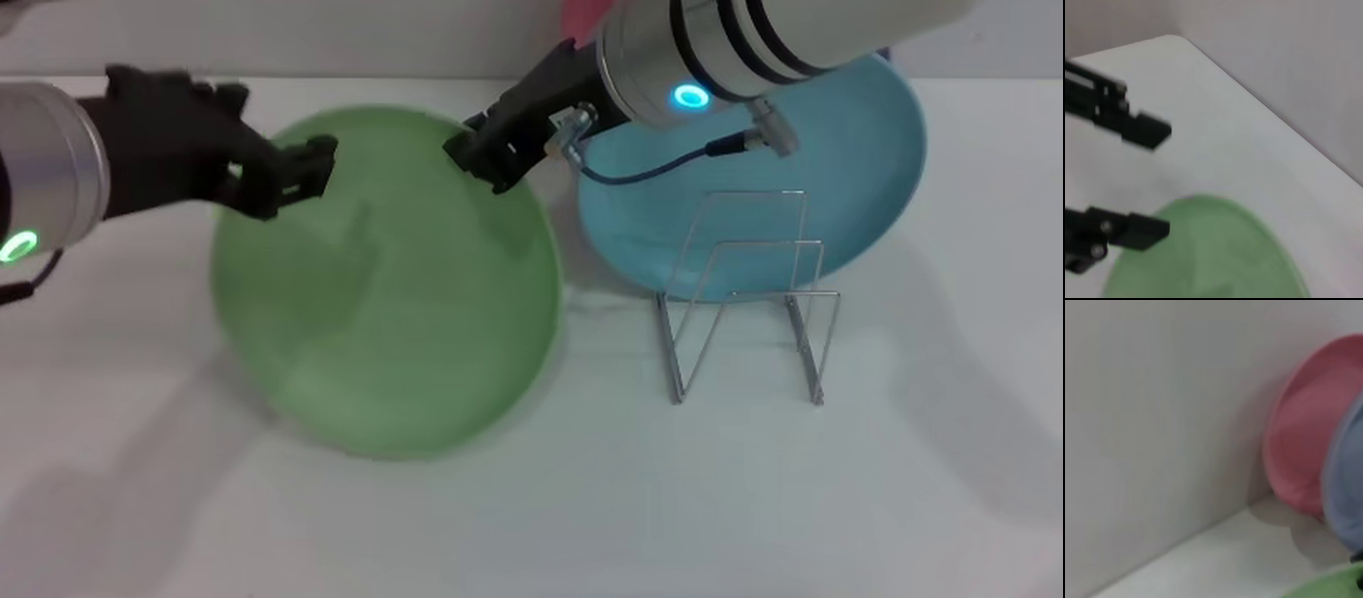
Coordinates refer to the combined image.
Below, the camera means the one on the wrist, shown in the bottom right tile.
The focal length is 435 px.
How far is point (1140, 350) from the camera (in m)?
0.357
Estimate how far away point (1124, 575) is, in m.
0.463
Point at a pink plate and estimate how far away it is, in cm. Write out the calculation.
Position in the image: (1313, 418)
Opposite edges: (1280, 498), (1357, 334)
Span in the image = √((1357 - 1280)² + (498 - 334)²) = 181 px
Physical span ≈ 17.3 cm
Distance from the camera = focal length × physical span / span in the image = 435 × 17.3 / 181 = 41.6 cm
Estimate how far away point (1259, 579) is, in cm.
43.4
